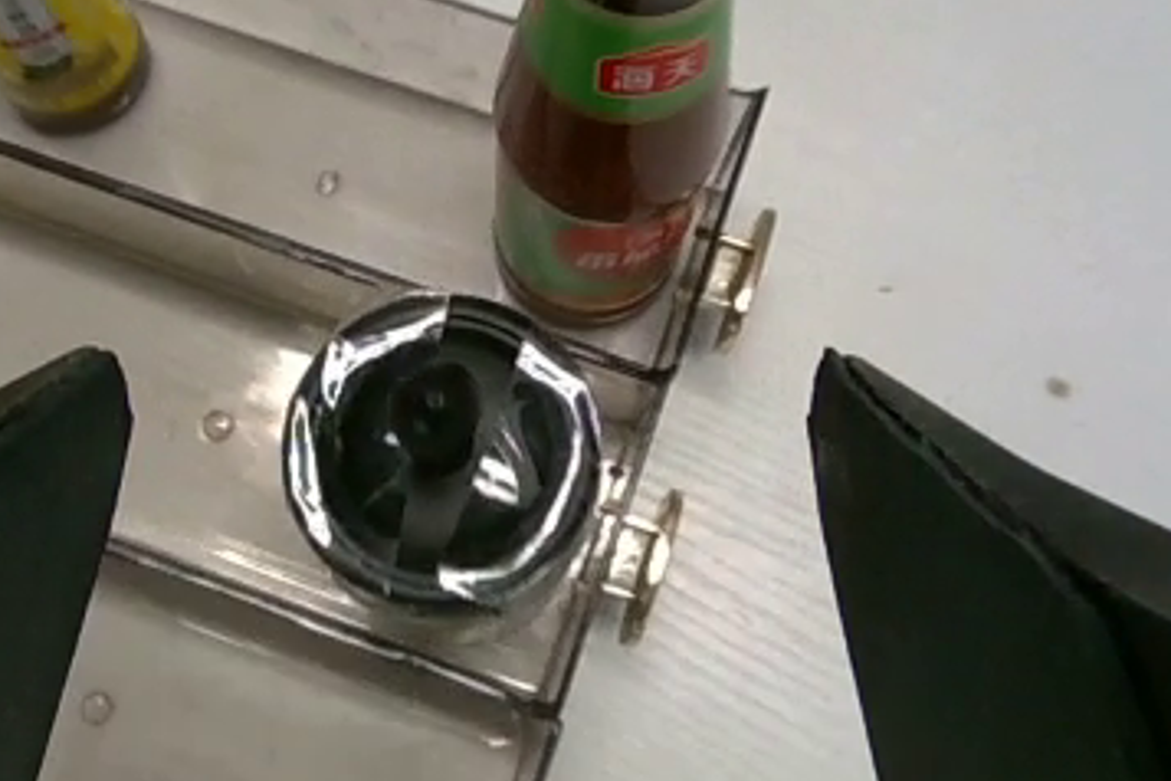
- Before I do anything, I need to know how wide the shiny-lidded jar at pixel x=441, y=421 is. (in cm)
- About 6.2 cm.
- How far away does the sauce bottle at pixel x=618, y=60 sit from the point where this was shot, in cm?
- About 23.5 cm.
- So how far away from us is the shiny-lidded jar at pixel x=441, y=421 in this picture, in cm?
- 21.3 cm from the camera.
